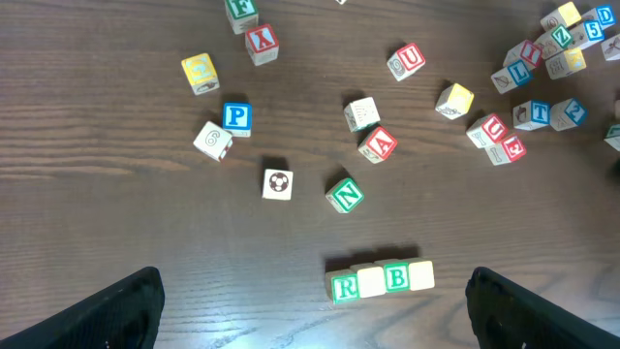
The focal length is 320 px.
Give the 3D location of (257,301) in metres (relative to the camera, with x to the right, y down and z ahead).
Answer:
(-0.062, 0.141, 0.350)

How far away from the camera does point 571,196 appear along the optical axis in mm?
447

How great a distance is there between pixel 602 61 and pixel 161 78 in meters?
0.644

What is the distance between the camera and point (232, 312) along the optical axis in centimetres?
34.4

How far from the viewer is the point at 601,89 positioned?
481 mm

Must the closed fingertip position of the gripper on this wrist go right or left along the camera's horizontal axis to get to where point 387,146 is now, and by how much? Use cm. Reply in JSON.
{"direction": "right", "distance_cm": 8.9}

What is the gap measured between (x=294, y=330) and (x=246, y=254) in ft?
0.333

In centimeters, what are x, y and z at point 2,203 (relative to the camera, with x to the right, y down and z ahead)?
(-31.4, 2.9, 31.5)

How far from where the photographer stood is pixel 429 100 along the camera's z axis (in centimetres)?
42.2

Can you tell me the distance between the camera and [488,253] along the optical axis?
1.348 ft

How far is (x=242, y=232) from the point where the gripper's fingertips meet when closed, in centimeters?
27.4

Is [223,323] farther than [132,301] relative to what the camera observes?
Yes

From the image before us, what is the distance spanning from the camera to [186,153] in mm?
355

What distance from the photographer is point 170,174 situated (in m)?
0.349

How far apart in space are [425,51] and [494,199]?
22.1 cm

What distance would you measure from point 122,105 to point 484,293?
38.6 cm

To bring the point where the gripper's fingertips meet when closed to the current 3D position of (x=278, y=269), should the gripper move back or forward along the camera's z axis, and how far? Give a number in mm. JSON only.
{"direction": "forward", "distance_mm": 263}

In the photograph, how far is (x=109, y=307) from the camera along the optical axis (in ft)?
0.239

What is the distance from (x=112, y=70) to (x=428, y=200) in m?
0.407

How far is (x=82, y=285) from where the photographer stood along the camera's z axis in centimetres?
32.0

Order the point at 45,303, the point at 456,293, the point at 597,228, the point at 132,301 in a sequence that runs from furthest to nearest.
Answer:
1. the point at 597,228
2. the point at 456,293
3. the point at 45,303
4. the point at 132,301

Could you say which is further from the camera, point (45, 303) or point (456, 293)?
point (456, 293)

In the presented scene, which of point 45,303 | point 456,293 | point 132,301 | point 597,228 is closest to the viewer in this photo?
point 132,301

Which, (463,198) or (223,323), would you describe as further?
(463,198)

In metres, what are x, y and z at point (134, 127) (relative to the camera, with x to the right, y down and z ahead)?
(-0.199, -0.053, 0.348)

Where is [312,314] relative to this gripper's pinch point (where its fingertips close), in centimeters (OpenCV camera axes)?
(0.1, 12.6, 26.4)

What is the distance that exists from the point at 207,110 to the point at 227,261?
0.572 feet
